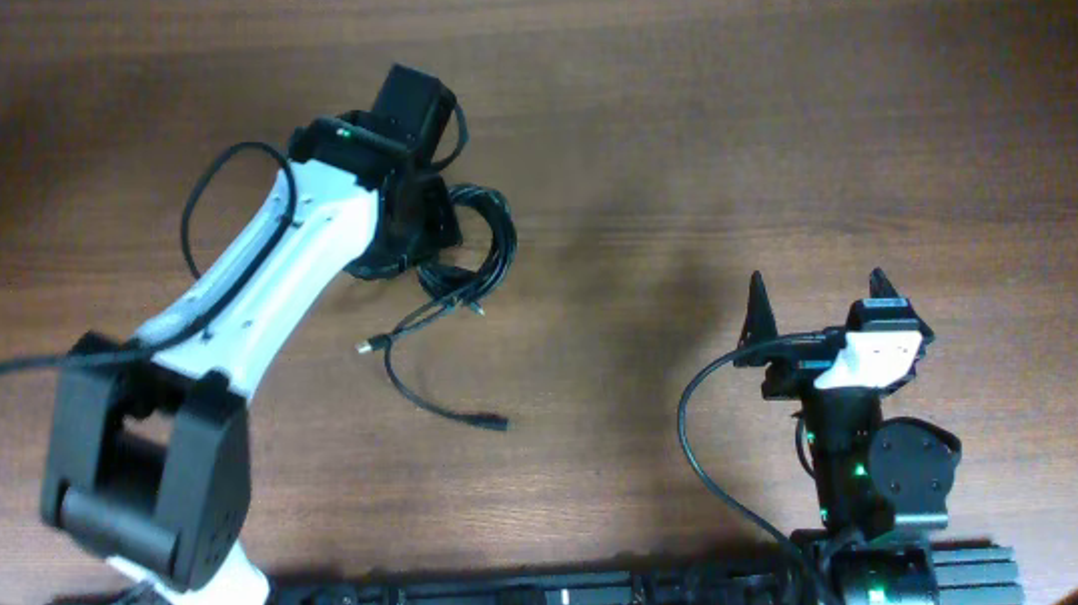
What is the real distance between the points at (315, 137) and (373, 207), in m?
0.064
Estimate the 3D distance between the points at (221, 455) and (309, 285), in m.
0.129
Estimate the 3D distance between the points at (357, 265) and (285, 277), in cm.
26.0
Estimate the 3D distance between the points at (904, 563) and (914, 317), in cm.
18.8
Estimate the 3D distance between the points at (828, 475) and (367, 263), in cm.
39.7
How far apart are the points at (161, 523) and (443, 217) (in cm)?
37.6
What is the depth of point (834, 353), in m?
0.700
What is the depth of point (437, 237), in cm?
77.1
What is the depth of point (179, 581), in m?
0.470
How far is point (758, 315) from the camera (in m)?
0.723
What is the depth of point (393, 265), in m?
0.770
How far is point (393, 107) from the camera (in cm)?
66.9
